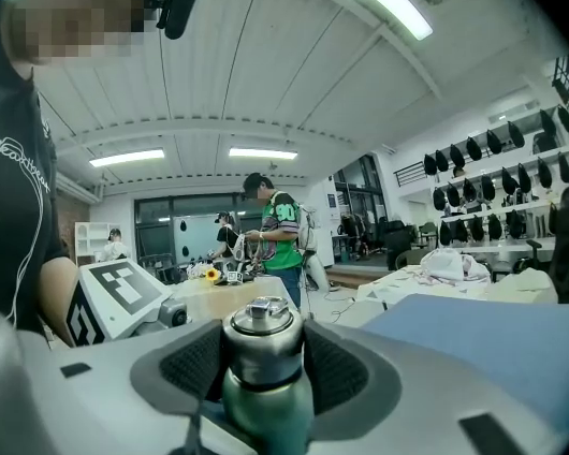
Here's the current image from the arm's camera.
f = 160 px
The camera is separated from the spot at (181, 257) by 3.441 m.
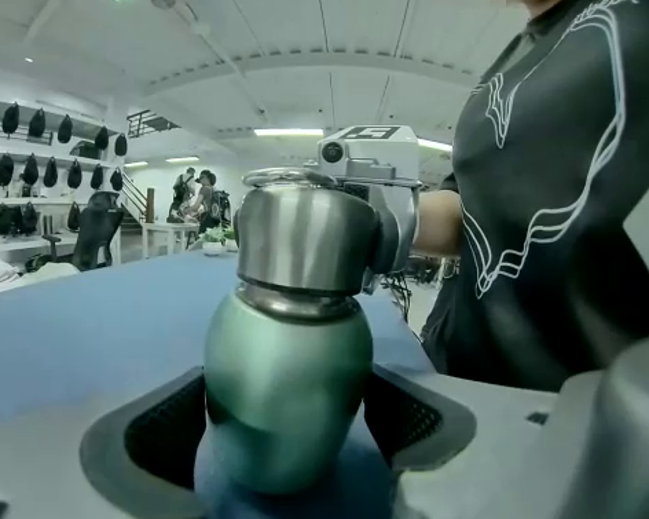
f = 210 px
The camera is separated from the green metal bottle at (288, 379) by 0.070 m.
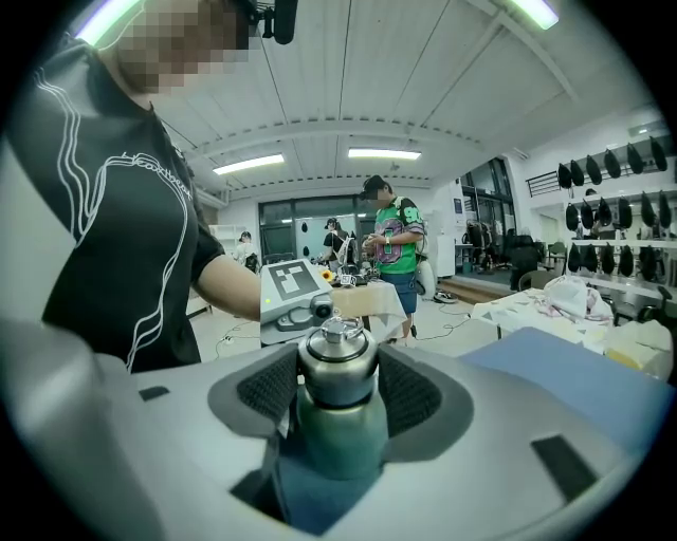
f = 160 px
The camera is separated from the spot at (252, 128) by 1.645 m.
